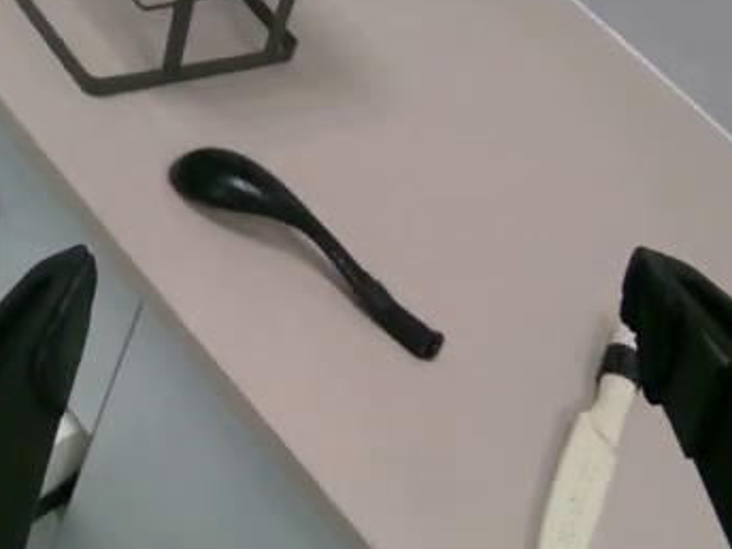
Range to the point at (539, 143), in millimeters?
554 millimeters
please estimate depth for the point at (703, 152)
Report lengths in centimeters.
68.9 centimeters
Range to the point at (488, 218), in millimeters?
462 millimeters
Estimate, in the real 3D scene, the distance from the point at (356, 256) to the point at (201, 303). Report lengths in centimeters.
9.9 centimeters
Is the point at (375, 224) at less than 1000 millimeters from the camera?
yes
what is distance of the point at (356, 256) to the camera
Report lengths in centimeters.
38.3 centimeters
